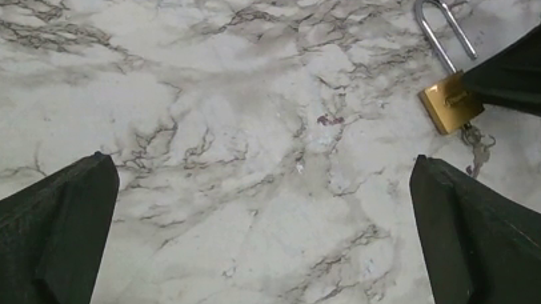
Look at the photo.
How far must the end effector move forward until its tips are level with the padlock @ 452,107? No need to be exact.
22 centimeters

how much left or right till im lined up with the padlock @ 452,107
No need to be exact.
right 16 centimeters

